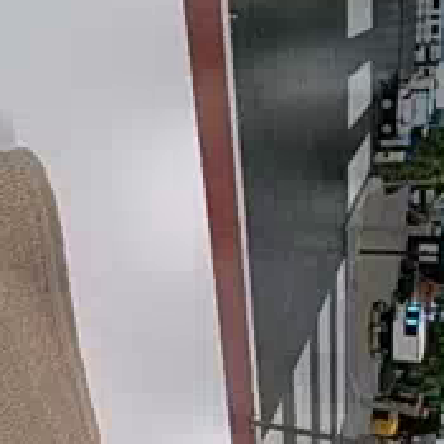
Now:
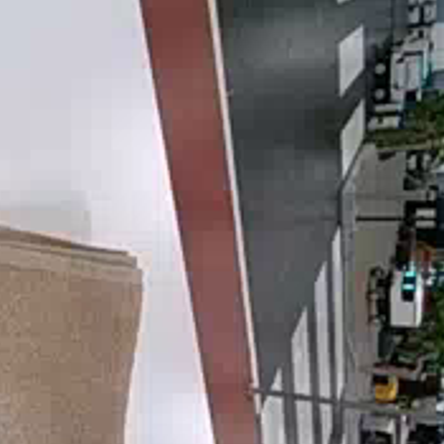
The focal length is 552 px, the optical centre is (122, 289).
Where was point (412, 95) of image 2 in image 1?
[418, 131]
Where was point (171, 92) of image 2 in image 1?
hidden
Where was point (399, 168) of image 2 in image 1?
[403, 203]
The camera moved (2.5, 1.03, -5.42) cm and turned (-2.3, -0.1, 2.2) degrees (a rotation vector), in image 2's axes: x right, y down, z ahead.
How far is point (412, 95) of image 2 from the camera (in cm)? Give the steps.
Same point in image 1: (418, 131)
Lens distortion: small
With the camera's turn undone = (418, 131) rotated by (2.3, 0.1, -2.2) degrees = (416, 95)
Disparity in x = 416 - 412 = 4 px, too small to triangulate
Depth ≈ 791.7 cm
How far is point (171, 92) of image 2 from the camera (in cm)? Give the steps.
Same point in image 1: hidden, so can't triangulate
Depth ≈ 229.8 cm
